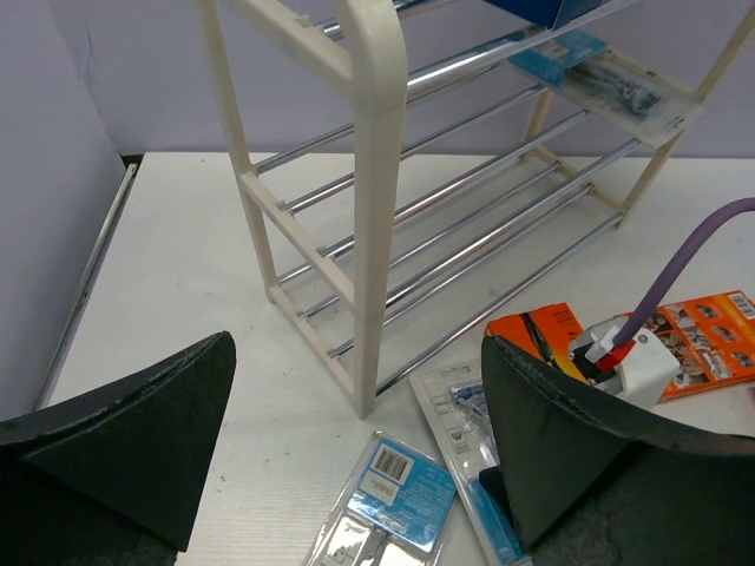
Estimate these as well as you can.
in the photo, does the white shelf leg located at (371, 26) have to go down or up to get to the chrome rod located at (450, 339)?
Down
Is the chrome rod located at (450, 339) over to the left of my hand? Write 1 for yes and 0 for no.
0
